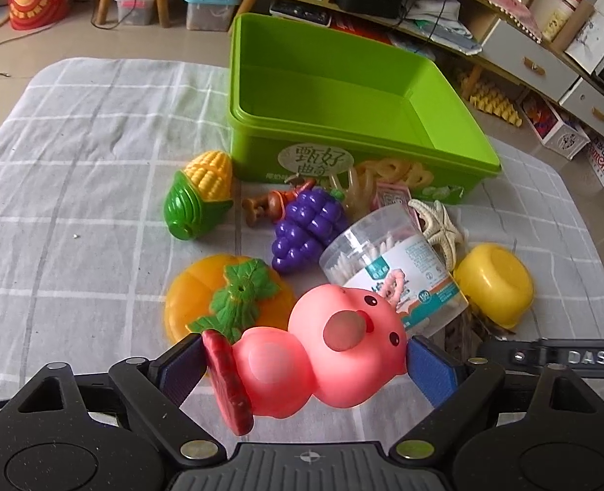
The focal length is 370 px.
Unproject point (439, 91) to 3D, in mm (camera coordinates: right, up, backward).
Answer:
(161, 183, -385)

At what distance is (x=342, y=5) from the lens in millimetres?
873

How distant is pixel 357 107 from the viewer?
39.3cm

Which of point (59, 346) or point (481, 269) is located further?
point (481, 269)

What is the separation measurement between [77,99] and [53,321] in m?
0.222

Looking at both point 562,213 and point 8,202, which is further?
point 562,213

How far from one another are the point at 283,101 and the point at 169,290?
0.786 ft

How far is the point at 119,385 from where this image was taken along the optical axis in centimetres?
8.0

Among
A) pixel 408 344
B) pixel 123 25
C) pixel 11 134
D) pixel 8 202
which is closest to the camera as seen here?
pixel 408 344

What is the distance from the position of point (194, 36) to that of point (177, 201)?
38.79 inches

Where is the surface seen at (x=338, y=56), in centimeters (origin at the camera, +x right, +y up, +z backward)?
(4.2, 22.2, -38.7)

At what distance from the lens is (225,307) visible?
0.645ft

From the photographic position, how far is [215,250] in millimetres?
246

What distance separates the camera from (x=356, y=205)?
0.269m

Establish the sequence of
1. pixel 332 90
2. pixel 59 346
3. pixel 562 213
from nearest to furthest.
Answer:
pixel 59 346
pixel 332 90
pixel 562 213

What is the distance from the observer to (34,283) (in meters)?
0.193

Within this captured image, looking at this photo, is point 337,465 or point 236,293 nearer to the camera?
point 337,465

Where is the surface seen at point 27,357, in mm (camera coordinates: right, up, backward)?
(-167, -66, -168)

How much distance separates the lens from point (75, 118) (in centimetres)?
27.1

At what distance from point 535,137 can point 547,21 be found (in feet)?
1.764

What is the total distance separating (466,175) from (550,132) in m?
1.391

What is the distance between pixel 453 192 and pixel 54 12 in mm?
1310

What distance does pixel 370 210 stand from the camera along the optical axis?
0.277 meters
